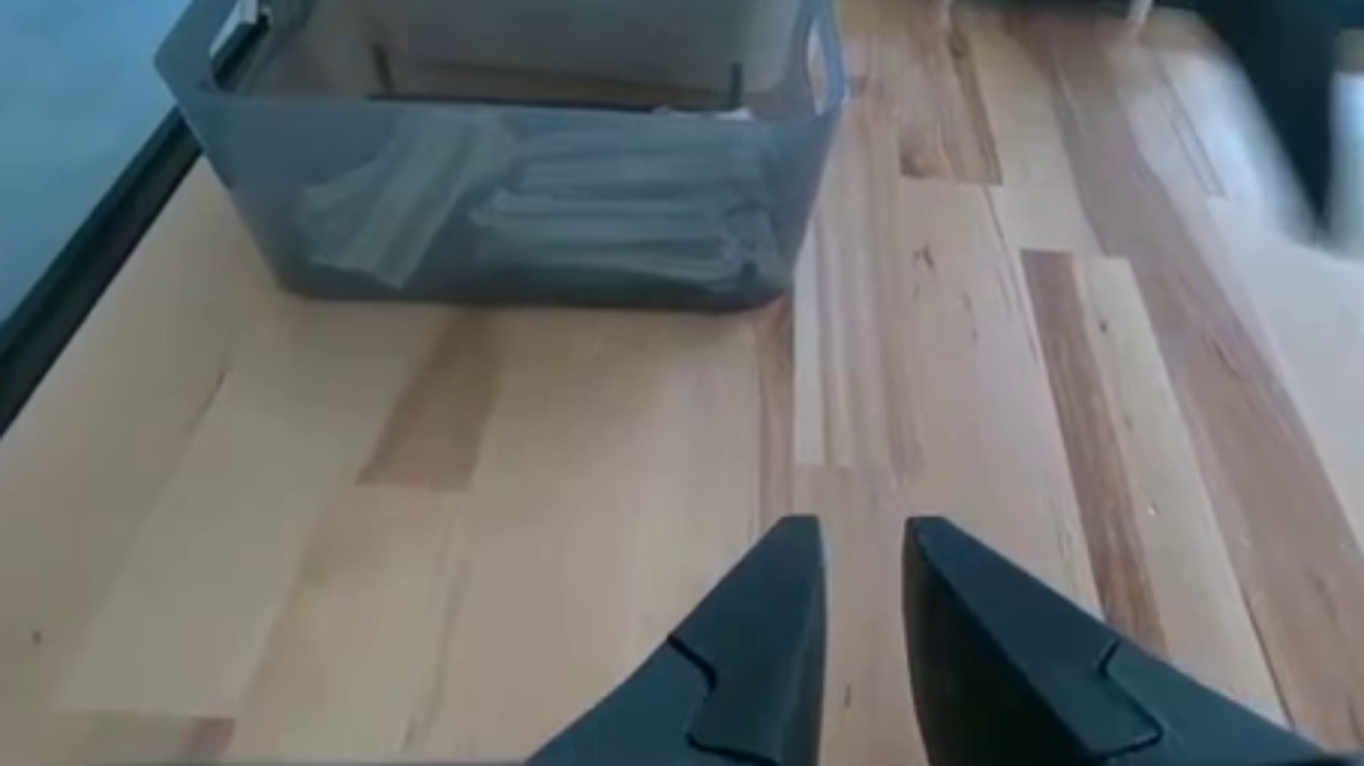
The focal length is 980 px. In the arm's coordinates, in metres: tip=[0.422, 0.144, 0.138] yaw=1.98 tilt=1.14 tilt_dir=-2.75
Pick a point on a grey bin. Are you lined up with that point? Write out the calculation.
Grey bin: at (500, 133)
Where the gripper would land, going straight down: below the picture
Error right in the picture ≈ -0.090 m
Error up in the picture ≈ 0.185 m
Picture right, in the arm's axes = (cos(yaw), sin(yaw)) = (cos(1.98), sin(1.98)) = (-0.398, 0.917)
Picture up, in the arm's axes = (-sin(yaw), cos(yaw)) = (-0.917, -0.398)
Move = error right × picture right + error up × picture up = -0.090 × (-0.398, 0.917) + 0.185 × (-0.917, -0.398) = (-0.134, -0.156) m
New position = tip + move = (0.422, 0.144) + (-0.134, -0.156) = (0.288, -0.012) m
Distance to move = √((-0.134)² + (-0.156)²) = 0.206 m
Lined up (within 0.02 m)? 0.206 ≥ 0.02, so no
